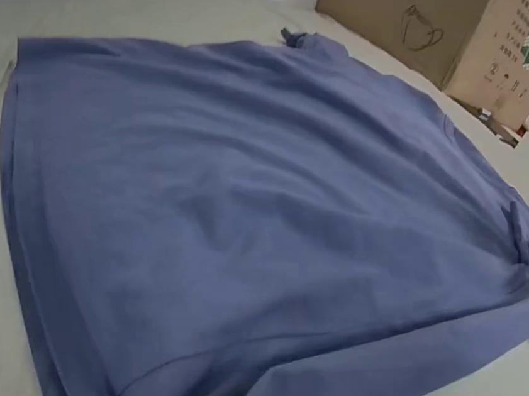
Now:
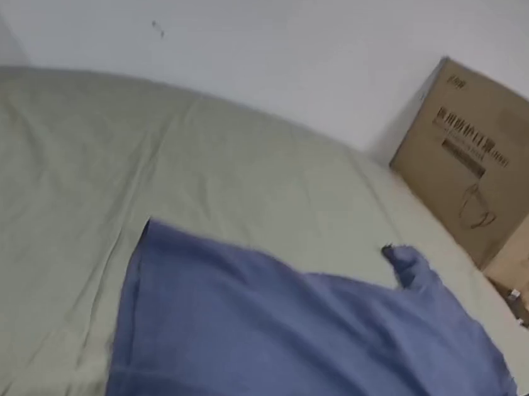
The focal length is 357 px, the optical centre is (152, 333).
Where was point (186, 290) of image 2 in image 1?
[69, 142]
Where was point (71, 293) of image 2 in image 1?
out of view
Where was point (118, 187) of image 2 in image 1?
out of view
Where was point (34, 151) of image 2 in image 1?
out of view
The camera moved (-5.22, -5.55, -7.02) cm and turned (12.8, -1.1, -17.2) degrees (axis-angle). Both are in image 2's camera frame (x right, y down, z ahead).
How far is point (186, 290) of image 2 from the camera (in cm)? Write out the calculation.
Match in image 1: (69, 142)
Lens distortion: too large to triangulate
Depth ≈ 33.2 cm
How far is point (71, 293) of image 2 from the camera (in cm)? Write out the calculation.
Match in image 1: out of view, so can't triangulate
Depth ≈ 30.3 cm
